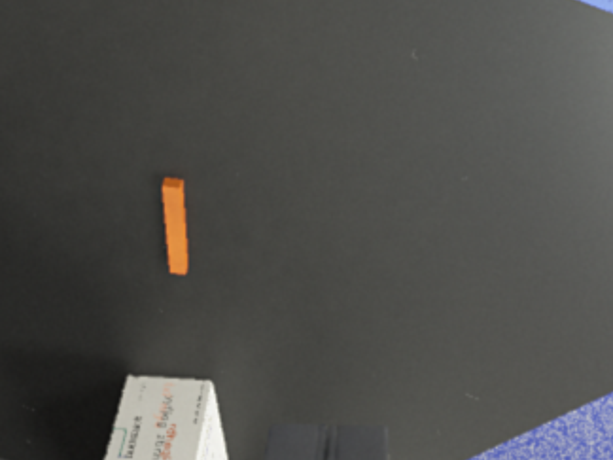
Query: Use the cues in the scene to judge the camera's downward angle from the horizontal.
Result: ~43°.
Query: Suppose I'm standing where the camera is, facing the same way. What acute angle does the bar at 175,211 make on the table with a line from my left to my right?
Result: ~85°.
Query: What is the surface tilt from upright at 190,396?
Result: ~0°.
